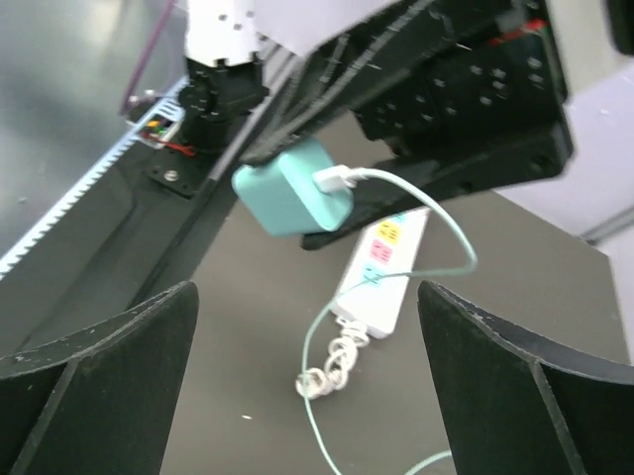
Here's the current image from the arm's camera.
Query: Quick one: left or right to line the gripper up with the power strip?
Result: Right.
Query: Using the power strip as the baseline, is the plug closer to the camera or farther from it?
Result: Closer.
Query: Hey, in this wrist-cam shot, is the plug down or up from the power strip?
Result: Up.
